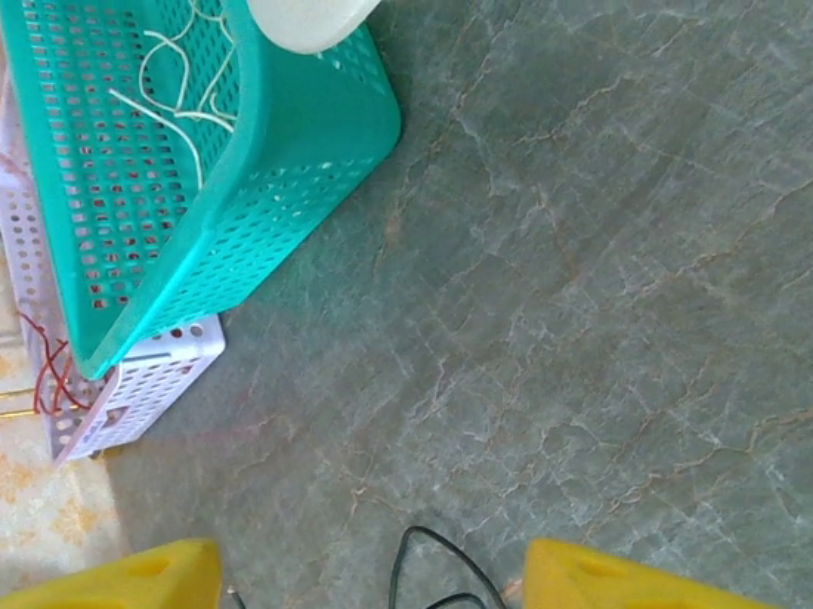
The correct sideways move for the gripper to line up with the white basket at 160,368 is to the left.
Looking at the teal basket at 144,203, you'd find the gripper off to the right in this shot.
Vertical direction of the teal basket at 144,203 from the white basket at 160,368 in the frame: up
